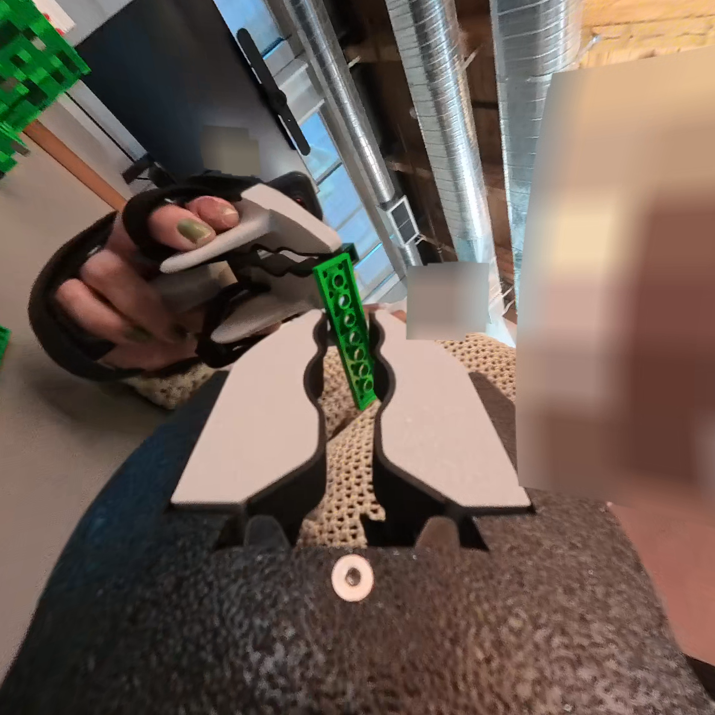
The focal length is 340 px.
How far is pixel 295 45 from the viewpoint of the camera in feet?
11.166

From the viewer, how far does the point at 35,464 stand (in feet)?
0.468

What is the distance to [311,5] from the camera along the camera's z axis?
274.9 centimetres

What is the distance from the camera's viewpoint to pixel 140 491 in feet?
0.213

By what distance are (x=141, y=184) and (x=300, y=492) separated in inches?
154.70

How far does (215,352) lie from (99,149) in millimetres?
1530

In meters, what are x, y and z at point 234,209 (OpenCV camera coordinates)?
(-0.052, -0.063, 0.139)

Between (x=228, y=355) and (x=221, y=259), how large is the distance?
5.0cm

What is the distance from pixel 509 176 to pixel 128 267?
3060 mm

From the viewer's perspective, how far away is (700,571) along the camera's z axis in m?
0.212

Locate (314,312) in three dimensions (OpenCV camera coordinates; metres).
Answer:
(-0.016, -0.017, 0.121)

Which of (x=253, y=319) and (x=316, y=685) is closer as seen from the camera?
(x=316, y=685)

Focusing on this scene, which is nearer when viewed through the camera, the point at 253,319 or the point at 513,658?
the point at 513,658

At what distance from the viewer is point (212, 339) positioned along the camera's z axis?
15.5cm

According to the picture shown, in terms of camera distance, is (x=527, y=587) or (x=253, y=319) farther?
(x=253, y=319)

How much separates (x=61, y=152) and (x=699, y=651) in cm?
100.0

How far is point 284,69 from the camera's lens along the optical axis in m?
3.458

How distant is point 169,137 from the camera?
2266 millimetres

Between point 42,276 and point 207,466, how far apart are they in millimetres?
151

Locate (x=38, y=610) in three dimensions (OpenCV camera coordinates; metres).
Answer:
(-0.046, 0.036, 0.050)

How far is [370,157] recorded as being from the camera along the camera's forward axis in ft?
12.582
